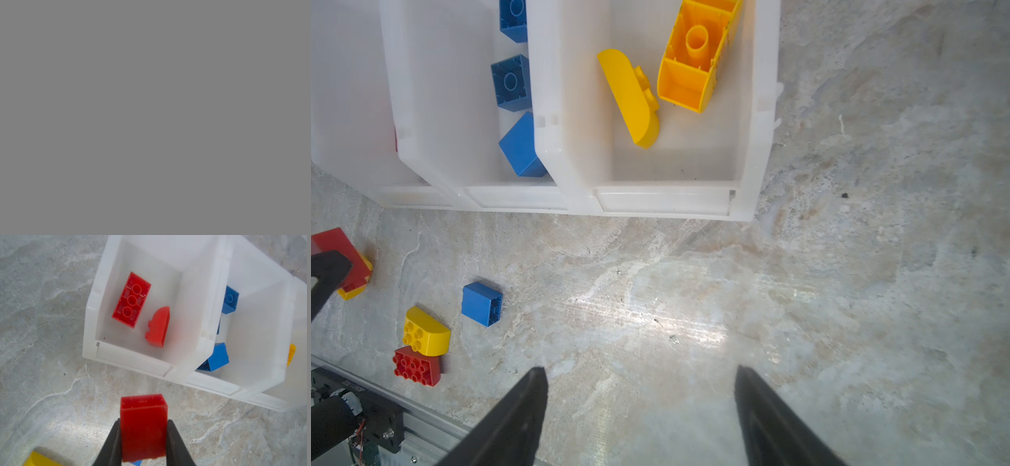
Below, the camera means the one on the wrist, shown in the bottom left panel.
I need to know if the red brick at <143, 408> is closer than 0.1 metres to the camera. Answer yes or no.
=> Yes
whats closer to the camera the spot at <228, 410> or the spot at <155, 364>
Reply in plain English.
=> The spot at <155, 364> is closest.
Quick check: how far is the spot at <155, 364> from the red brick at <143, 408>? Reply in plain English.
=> It comes to 0.085 metres.
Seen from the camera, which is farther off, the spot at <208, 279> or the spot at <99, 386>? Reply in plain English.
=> The more distant is the spot at <99, 386>.
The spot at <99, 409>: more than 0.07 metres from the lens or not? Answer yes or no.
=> Yes
